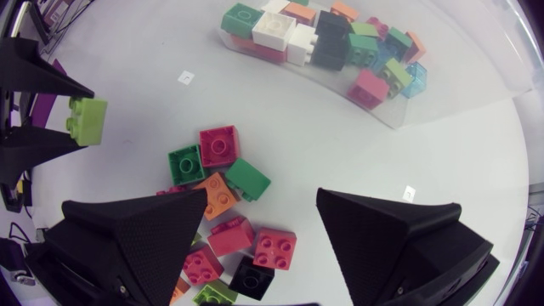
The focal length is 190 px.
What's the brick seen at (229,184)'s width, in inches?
0.8 in
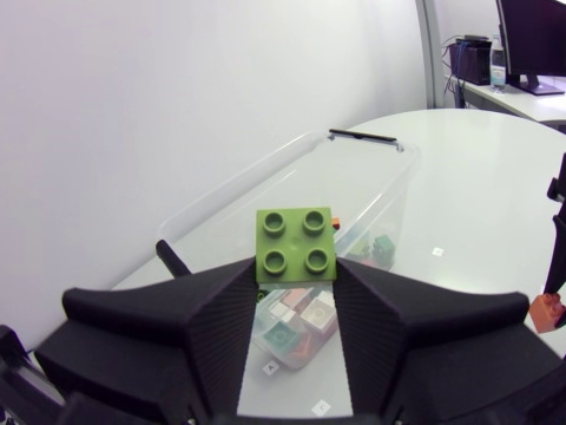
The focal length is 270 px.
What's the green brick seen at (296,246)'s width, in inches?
1.2 in
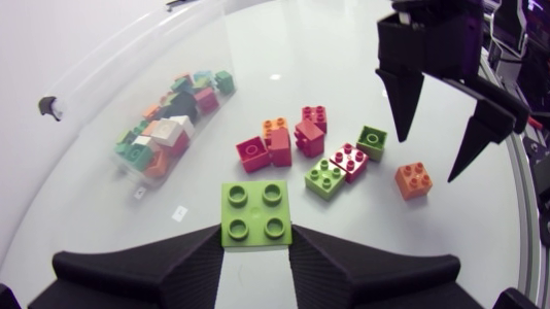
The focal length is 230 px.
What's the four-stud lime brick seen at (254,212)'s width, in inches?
1.2 in
